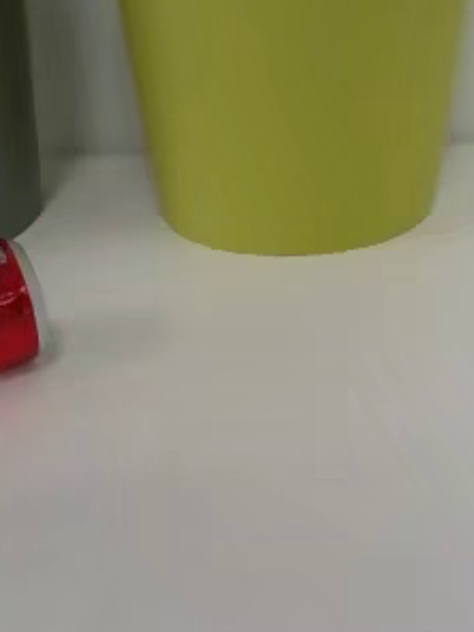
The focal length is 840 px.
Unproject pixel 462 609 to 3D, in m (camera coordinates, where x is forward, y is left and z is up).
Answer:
(0.233, -0.062, -0.082)

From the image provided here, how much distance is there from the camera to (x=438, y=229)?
0.455m

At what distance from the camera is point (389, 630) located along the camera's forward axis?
227 millimetres

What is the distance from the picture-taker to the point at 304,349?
0.357 meters

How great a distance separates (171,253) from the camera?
0.448 meters

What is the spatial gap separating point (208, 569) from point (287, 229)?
0.218 m

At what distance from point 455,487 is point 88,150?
41.1 centimetres

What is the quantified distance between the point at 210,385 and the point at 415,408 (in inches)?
3.14

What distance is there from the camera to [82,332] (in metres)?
0.378

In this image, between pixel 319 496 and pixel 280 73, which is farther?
pixel 280 73

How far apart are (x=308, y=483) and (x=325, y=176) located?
18.2cm

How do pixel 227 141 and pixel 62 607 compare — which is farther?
pixel 227 141

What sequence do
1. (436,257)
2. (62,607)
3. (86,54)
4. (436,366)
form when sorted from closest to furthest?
(62,607) < (436,366) < (436,257) < (86,54)

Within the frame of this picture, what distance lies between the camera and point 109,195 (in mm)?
532

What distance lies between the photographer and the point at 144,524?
26.7 centimetres

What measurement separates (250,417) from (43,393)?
86mm

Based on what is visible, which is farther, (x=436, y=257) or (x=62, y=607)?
(x=436, y=257)

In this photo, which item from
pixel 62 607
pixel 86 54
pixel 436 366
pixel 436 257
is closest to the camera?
pixel 62 607

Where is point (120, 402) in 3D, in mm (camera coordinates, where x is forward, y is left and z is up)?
(328, 46, -34)

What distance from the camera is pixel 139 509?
0.274 m

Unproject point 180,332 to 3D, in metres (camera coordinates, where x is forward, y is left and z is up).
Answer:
(0.374, 0.026, -0.007)

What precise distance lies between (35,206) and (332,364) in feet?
0.786

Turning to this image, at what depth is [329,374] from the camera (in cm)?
33.8
